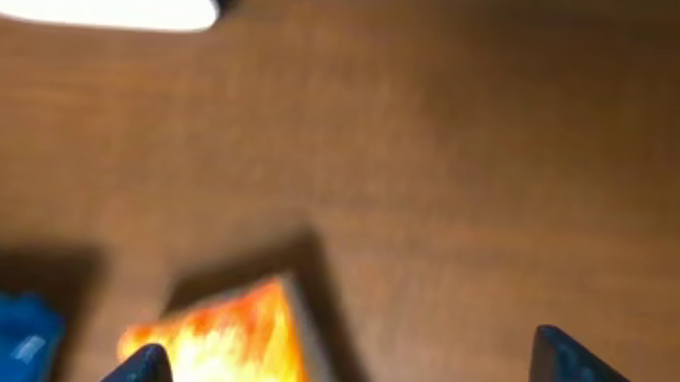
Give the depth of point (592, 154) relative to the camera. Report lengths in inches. 7.7 in
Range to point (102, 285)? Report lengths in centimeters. 21.9 cm
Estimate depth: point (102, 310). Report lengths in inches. 8.6 in
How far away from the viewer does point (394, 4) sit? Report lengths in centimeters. 20.3 cm
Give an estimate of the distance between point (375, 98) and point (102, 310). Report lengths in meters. 0.120 m
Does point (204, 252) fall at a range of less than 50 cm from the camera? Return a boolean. True
